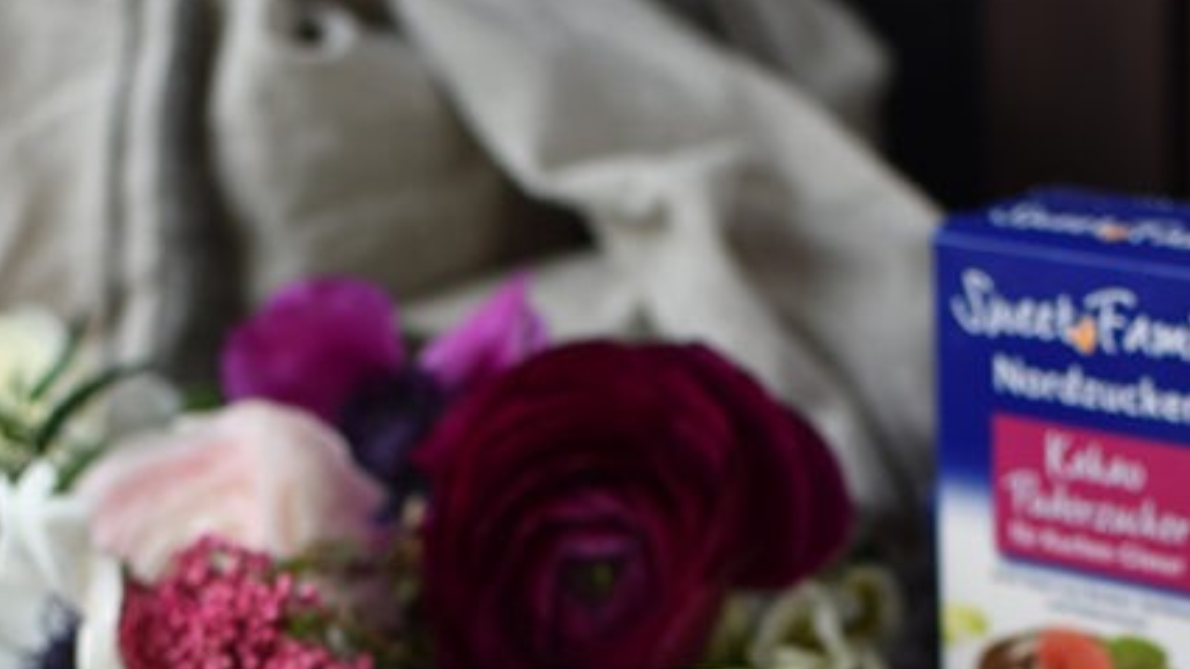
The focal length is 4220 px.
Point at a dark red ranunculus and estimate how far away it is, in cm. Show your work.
Pixel: (609, 522)
Edge pixels: (429, 628), (799, 415)
Size in pixels = sqrt((799 - 429)**2 + (628 - 415)**2) = 427 px
Actual size ~ 7.7 cm
Depth = focal length * actual size / size in pixels = 4220 * 7.7 / 427 = 76.1 cm
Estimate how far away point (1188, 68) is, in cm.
102.2
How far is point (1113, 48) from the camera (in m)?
1.023
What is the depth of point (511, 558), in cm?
76.7
